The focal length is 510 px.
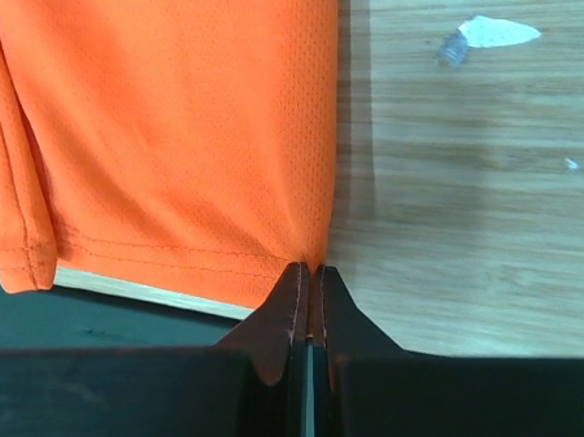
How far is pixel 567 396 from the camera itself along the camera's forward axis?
3.2 cm

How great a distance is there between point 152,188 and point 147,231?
16mm

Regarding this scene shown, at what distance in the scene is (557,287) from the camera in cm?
13.0

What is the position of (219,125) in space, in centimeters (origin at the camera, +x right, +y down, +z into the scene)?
(-2.0, -2.7, 14.7)

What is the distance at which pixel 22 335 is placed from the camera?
0.245 m

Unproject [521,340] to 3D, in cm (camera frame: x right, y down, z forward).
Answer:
(6.5, 3.5, 14.0)

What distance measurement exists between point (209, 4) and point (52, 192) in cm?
9.2

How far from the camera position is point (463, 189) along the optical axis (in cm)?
13.1

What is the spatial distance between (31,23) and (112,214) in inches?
2.46

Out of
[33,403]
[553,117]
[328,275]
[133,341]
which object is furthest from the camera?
[133,341]

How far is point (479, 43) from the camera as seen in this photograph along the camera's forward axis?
0.378ft

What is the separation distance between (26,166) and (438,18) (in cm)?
14.4

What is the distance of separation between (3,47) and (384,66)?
125 millimetres

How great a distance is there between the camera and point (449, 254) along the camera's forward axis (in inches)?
5.49

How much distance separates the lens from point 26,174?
0.595ft

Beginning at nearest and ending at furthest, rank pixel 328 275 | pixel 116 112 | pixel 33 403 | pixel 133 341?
pixel 33 403
pixel 328 275
pixel 116 112
pixel 133 341

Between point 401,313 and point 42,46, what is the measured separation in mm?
137

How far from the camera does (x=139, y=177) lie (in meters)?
0.165

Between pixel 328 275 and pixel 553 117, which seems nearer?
pixel 553 117

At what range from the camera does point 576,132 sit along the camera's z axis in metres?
0.114

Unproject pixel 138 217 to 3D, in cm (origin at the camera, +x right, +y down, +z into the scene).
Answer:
(-5.1, 0.0, 17.1)

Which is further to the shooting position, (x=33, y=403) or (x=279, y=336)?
(x=279, y=336)

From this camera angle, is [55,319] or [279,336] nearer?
[279,336]
